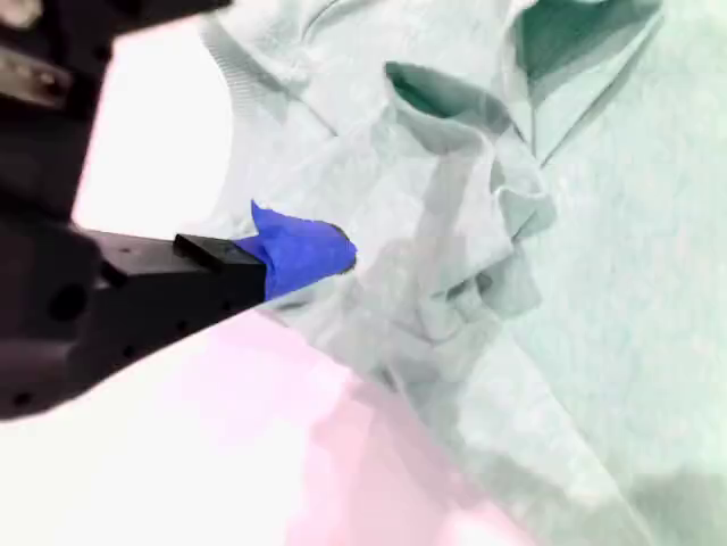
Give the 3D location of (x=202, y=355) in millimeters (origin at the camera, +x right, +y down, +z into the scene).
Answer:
(-66, 31, 180)

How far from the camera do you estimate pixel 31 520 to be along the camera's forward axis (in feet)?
0.797

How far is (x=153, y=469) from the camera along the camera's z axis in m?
0.191

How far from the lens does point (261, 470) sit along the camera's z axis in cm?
15.3

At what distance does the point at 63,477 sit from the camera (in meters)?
0.234

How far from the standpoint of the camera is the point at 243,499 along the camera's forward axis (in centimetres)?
15.7

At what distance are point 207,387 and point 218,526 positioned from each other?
5.1 centimetres

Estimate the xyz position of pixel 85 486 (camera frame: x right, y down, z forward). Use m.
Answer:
(-0.140, 0.103, 0.221)

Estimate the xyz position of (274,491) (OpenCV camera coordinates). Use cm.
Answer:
(-3.1, 7.1, 14.9)

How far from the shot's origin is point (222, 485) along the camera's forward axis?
16.5cm

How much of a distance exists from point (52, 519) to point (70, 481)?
2.2cm

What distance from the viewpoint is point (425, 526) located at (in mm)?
115

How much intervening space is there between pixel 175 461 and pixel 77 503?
85 mm

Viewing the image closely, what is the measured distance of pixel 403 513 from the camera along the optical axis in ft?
0.389

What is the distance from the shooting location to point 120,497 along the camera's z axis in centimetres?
20.3
